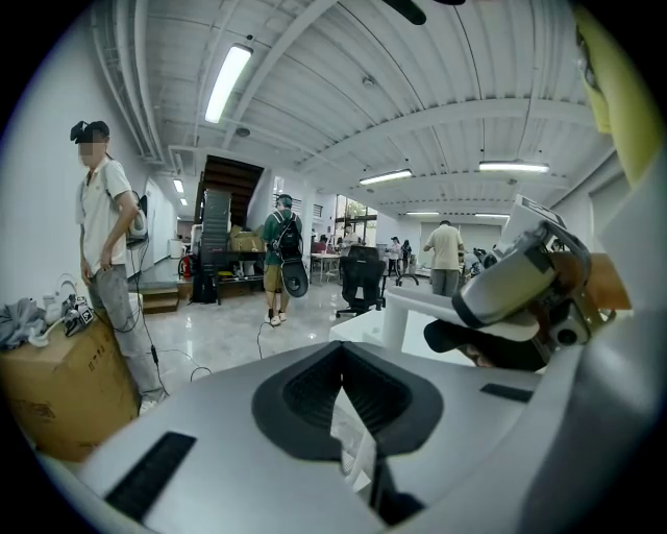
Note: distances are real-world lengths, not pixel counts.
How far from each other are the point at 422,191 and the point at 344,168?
234.0 cm

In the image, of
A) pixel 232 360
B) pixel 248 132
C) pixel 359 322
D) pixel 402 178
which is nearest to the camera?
pixel 359 322

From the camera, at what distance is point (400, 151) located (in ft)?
7.75

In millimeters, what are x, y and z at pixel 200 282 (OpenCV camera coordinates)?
(-2218, 263, 2097)

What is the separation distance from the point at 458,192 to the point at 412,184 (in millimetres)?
1454

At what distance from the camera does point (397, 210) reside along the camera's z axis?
14.957ft

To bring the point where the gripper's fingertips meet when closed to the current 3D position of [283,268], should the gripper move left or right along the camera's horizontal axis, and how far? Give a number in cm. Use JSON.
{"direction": "left", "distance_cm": 59.3}

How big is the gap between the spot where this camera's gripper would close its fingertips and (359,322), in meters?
0.93

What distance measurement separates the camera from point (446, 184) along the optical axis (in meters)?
3.17

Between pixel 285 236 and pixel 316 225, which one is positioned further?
pixel 316 225

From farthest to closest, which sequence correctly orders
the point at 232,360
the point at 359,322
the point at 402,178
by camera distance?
the point at 402,178 → the point at 232,360 → the point at 359,322

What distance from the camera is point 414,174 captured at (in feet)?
10.32

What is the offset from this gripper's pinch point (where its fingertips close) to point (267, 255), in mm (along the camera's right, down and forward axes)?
(-827, -184, 1662)

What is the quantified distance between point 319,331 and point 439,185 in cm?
424.7

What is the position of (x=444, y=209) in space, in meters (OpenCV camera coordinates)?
(3.330, -1.760, 4.158)

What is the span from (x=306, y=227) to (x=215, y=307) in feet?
8.25

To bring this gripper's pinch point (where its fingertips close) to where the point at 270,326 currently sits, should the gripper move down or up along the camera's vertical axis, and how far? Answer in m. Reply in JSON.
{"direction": "down", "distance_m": 0.698}

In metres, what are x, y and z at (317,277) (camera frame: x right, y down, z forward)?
(-0.556, 0.346, 4.515)

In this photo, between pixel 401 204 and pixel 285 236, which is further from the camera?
pixel 401 204

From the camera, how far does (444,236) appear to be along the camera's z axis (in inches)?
86.11

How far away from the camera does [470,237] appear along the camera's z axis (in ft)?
13.70

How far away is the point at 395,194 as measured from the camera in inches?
170.37

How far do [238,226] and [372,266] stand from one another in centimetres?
268.7

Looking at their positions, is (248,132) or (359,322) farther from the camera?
(248,132)

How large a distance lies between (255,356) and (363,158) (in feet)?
11.82

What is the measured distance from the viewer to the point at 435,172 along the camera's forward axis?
9.336 ft

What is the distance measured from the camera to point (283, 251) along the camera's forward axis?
1706mm
